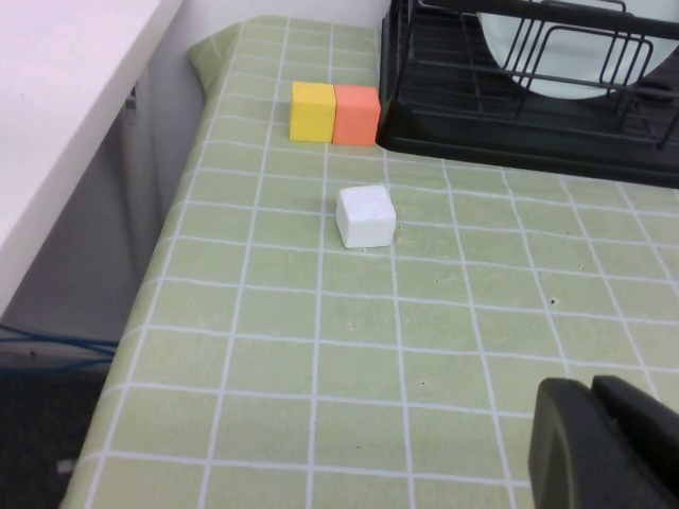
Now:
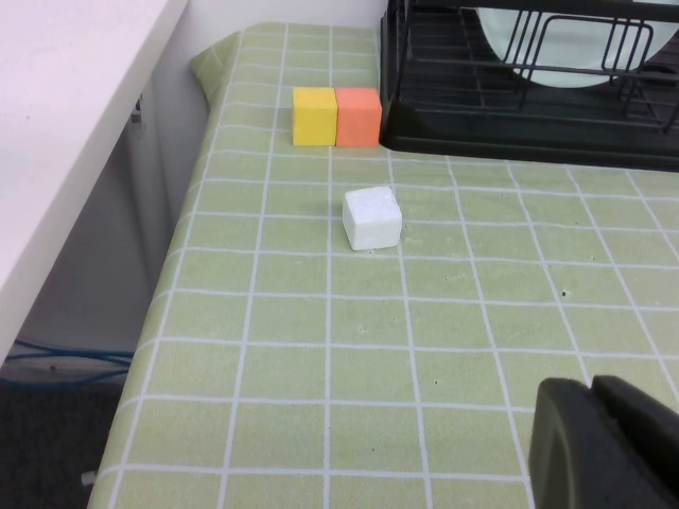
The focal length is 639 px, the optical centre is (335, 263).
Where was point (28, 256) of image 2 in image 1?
[17, 236]
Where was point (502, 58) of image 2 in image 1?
[502, 65]
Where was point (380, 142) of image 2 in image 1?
[376, 142]
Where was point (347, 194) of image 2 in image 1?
[342, 191]
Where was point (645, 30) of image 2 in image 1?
[645, 45]
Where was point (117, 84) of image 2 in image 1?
[115, 68]
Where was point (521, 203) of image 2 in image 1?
[514, 209]
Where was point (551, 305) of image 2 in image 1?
[539, 312]
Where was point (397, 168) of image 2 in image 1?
[392, 168]
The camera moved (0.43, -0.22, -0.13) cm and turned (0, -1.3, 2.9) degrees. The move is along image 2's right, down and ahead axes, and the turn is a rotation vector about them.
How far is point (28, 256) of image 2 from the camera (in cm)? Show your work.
In image 1: (17, 236)
Lens distortion: small
Without the rotation = (17, 236) rotated by (0, 1.3, -2.9) degrees = (34, 252)
Parallax in x = 34 - 28 = 6 px, too small to triangulate
Depth by eye ≈ 39.0 cm
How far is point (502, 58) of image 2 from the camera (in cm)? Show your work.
In image 1: (502, 65)
Lens distortion: small
Without the rotation = (502, 65) rotated by (0, 1.3, -2.9) degrees = (507, 55)
Parallax in x = 507 - 502 = 5 px, too small to triangulate
Depth by eye ≈ 60.3 cm
